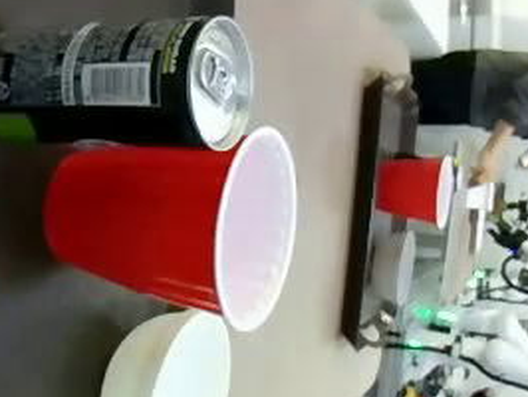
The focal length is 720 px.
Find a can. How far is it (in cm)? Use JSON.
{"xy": [165, 82], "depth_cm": 25.1}
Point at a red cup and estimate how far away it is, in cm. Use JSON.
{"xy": [193, 229], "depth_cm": 30.3}
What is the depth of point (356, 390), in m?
1.12
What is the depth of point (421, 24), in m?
1.36
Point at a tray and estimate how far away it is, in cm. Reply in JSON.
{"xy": [2, 338], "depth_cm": 34.5}
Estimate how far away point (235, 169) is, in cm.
29.9
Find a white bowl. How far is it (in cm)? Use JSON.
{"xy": [165, 384], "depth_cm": 39.9}
